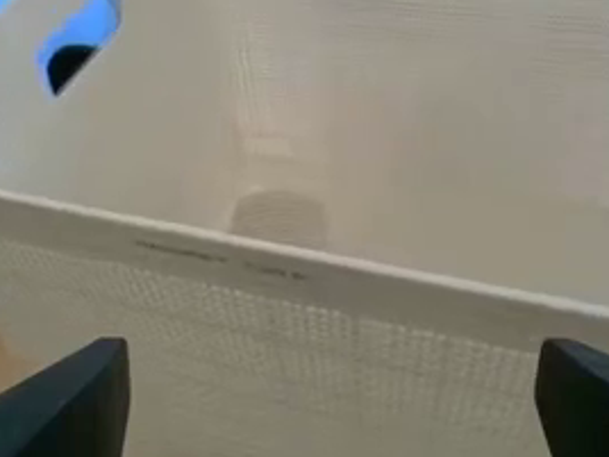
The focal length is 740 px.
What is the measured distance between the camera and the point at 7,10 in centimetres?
29.5

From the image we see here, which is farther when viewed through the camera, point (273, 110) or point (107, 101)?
point (273, 110)

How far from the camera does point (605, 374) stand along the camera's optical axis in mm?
92

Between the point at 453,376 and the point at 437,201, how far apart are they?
0.312 m

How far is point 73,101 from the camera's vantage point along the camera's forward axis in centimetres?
34.5

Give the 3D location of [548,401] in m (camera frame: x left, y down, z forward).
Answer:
(-0.034, 0.024, 0.104)

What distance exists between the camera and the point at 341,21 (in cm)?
47.0

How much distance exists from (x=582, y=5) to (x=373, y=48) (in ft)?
0.403

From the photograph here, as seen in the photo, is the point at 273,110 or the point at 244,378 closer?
the point at 244,378

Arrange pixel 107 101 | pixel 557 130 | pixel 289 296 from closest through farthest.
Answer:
pixel 289 296
pixel 107 101
pixel 557 130

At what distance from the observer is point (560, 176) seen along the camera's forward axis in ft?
1.641

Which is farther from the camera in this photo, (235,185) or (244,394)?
(235,185)

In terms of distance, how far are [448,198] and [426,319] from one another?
32.8 centimetres

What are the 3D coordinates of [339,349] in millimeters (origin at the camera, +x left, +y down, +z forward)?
(-10, 37, 224)

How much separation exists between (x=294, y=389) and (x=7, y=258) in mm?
107

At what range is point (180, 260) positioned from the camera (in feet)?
0.698

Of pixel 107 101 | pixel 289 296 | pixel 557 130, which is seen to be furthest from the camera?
pixel 557 130

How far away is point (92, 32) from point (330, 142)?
208 mm

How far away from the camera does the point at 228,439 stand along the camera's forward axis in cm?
29.7

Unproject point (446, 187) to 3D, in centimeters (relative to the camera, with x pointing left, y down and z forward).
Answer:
(-9.8, -2.8, 52.6)

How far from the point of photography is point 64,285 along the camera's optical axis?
24.3cm

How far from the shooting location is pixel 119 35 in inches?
14.92

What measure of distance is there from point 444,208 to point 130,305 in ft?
1.031
